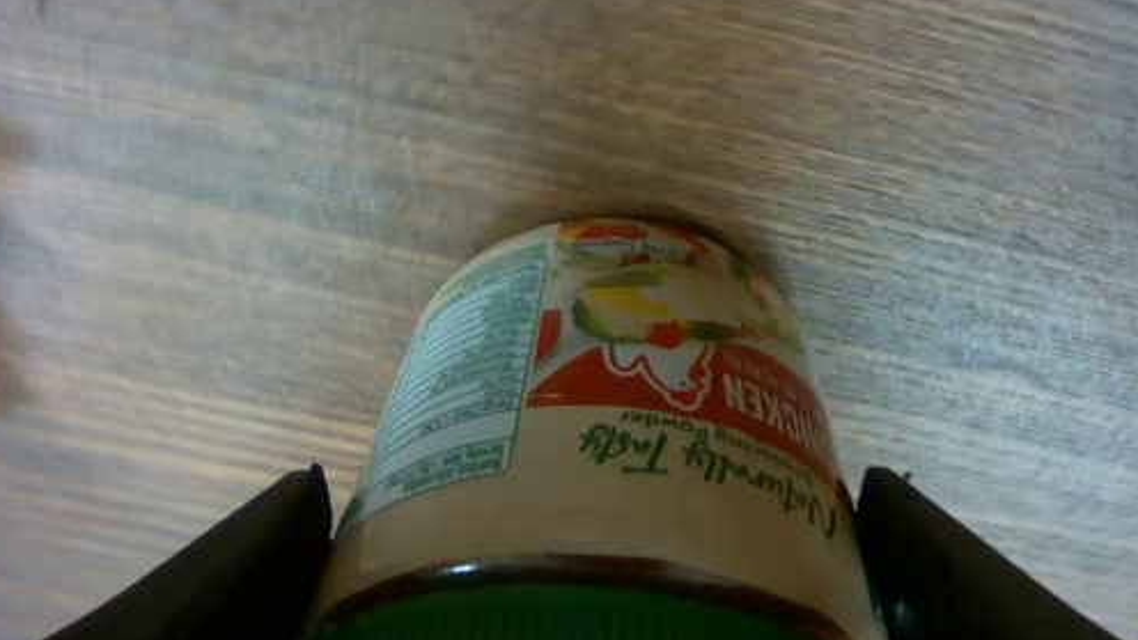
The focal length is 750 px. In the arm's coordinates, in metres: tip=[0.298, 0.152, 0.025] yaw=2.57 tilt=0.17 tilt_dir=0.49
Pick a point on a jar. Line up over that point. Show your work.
Jar: pixel (602, 503)
Going straight down, the gripper lands at: (605, 317)
Gap right in the picture ≈ 0.003 m
Gap up in the picture ≈ 0.023 m, ignoring height (the point only appears below the landing spot because of the viewpoint)
Picture right, in the arm's axes = (cos(yaw), sin(yaw)) = (cos(2.57), sin(2.57)) = (-0.841, 0.541)
Picture up, in the arm's axes = (-sin(yaw), cos(yaw)) = (-0.541, -0.841)
Move = gap right × picture right + gap up × picture up = 0.003 × (-0.841, 0.541) + 0.023 × (-0.541, -0.841) = (-0.015, -0.018) m
Target = tip + move = (0.298, 0.152) + (-0.015, -0.018) = (0.283, 0.134) m
Distance to move = √((-0.015)² + (-0.018)²) = 0.023 m
Lined up to begin with (within 0.02 m)? 0.023 ≥ 0.02, so no
